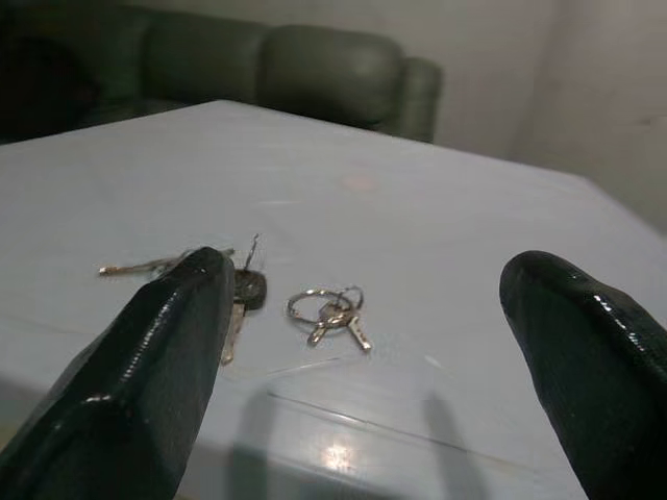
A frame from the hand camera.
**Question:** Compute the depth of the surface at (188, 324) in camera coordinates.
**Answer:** About 2.8 in.

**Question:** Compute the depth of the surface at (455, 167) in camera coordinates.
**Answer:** About 28.8 in.

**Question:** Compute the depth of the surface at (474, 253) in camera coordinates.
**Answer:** About 15.4 in.

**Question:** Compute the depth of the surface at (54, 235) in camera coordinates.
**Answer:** About 12.2 in.

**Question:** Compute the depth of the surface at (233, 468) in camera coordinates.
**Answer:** About 6.9 in.

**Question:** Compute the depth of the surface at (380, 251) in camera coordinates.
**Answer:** About 14.4 in.

